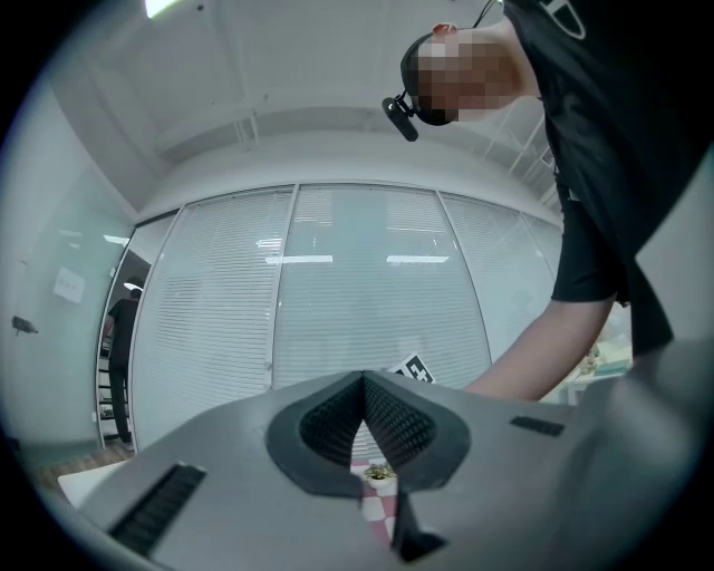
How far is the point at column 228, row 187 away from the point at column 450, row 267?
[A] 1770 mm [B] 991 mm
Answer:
A
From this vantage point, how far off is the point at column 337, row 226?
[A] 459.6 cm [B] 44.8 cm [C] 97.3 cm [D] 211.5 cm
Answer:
C
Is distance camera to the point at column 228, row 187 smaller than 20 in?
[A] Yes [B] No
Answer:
B
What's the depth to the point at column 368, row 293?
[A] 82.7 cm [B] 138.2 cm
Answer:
A
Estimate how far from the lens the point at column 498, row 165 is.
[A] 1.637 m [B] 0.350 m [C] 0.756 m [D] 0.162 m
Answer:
A
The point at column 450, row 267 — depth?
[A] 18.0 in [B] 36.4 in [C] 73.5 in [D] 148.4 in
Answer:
B
